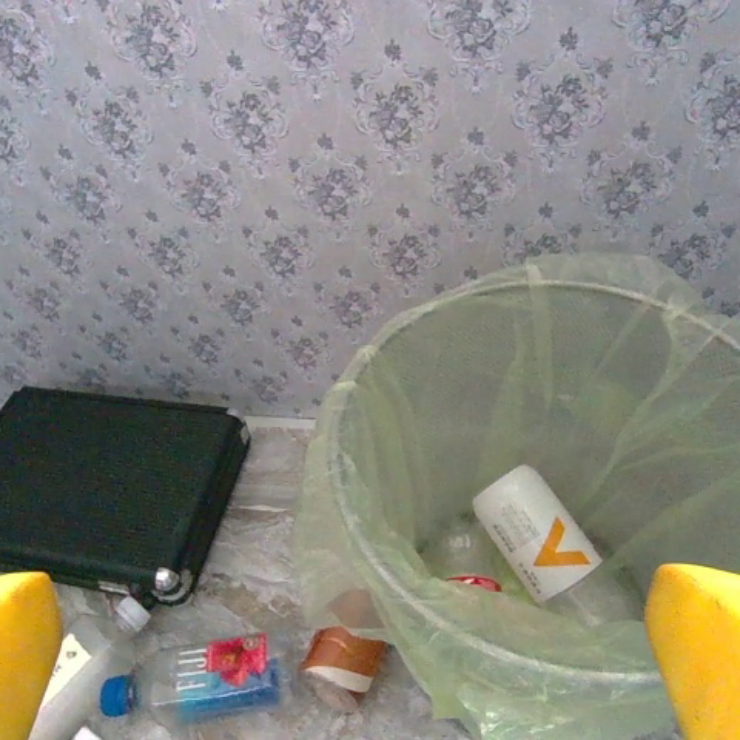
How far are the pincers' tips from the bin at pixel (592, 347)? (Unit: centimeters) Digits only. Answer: 37.3
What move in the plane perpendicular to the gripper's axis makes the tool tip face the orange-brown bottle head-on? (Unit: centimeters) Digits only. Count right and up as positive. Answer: (-0.4, -33.5)
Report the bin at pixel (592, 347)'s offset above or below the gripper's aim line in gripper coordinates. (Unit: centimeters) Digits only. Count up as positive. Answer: -9.3
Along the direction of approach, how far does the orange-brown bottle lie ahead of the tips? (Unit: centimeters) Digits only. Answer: 26.3
